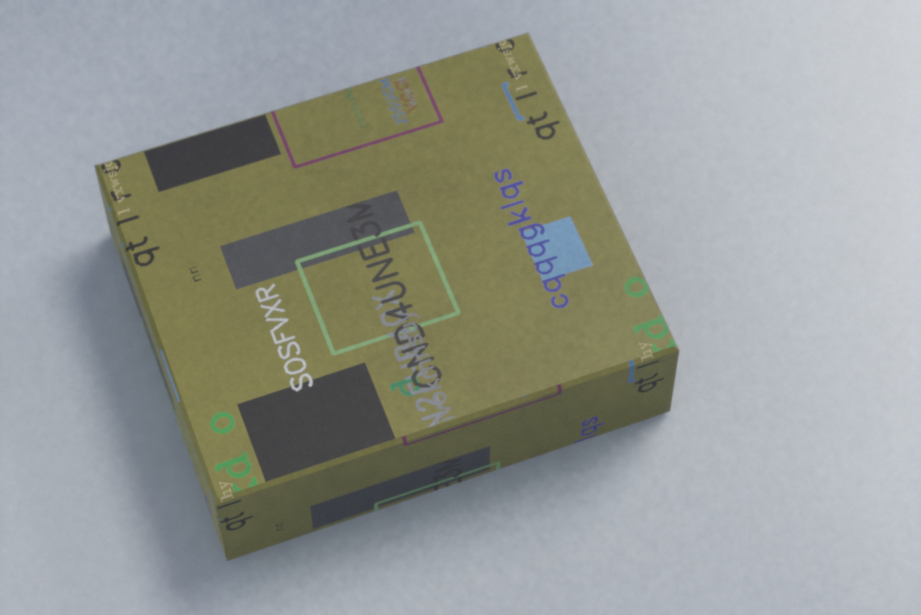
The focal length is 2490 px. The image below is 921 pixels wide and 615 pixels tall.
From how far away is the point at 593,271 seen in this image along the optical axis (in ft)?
1.49

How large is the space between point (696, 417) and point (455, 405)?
0.05 metres

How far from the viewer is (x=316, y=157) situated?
46.6 centimetres

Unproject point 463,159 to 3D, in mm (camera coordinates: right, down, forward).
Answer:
(0, -28, 465)

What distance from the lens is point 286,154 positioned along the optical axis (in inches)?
18.35

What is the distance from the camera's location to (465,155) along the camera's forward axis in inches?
18.34

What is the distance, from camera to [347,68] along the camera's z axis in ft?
1.66

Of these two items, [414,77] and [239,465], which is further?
[414,77]

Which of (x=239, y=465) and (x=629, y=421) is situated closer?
(x=239, y=465)

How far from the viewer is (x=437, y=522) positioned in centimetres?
45.6

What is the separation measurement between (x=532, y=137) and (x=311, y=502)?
8.1 cm

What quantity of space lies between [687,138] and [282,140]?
84 mm

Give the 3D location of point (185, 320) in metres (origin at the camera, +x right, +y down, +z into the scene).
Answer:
(-0.049, 0.002, 0.449)

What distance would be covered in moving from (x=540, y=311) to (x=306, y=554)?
61 millimetres

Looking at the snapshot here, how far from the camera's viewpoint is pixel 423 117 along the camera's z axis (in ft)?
1.54

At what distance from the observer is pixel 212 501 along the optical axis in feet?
1.43
